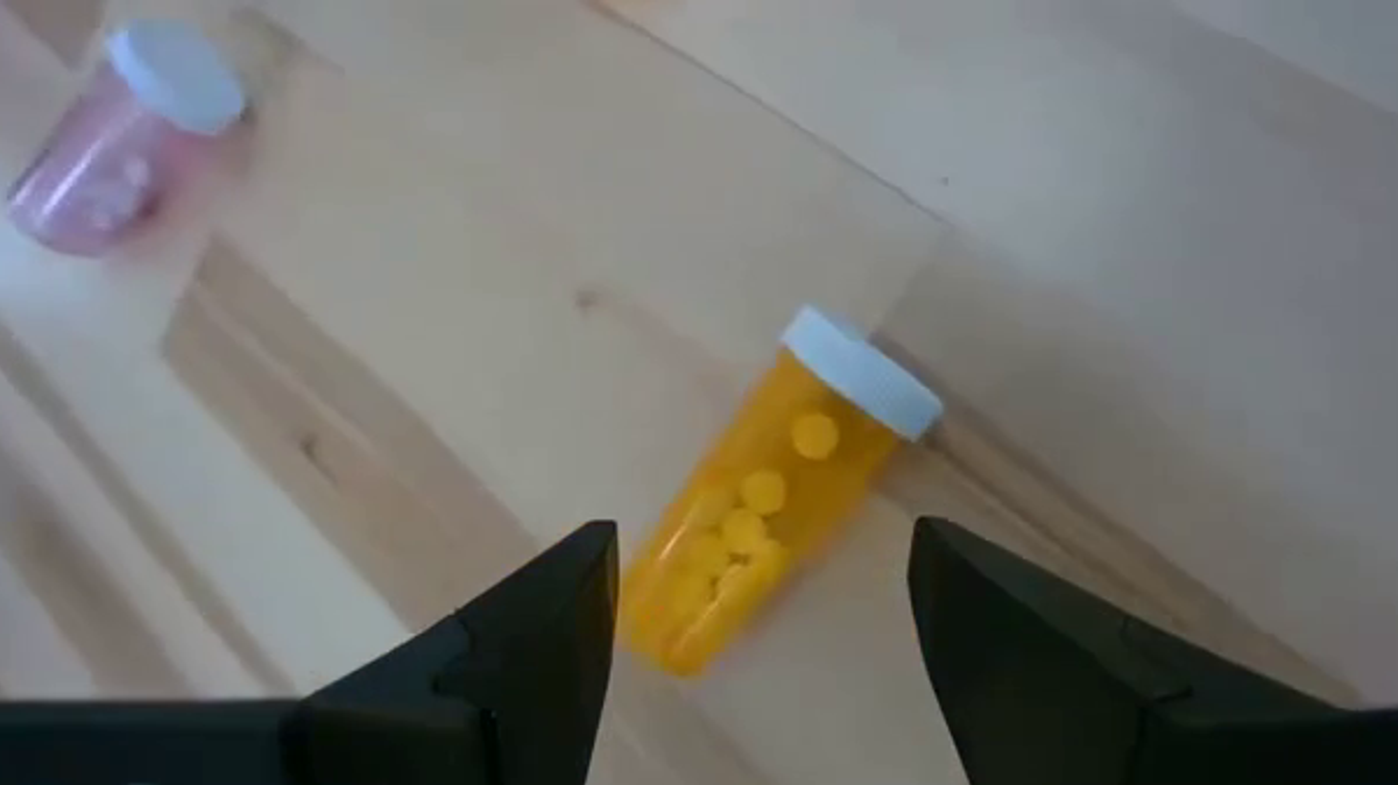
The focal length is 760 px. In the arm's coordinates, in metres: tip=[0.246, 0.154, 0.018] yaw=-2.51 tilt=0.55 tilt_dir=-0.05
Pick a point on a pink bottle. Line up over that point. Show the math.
Pink bottle: at (126, 136)
Spot straight below the gripper: (801, 537)
Error right in the picture: about -0.173 m
Error up in the picture: about 0.088 m
Picture right, in the arm's axes = (cos(yaw), sin(yaw)) = (cos(-2.51), sin(-2.51)) = (-0.807, -0.590)
Picture up, in the arm's axes = (-sin(yaw), cos(yaw)) = (0.590, -0.807)
Move = error right * picture right + error up * picture up = -0.173 * (-0.807, -0.590) + 0.088 * (0.590, -0.807) = (0.192, 0.031) m
Target = tip + move = (0.246, 0.154) + (0.192, 0.031) = (0.438, 0.185) m
Distance to move = sqrt(0.192^2 + 0.031^2) = 0.194 m
Already lined up (within 0.02 m)? 0.194 >= 0.02, so no
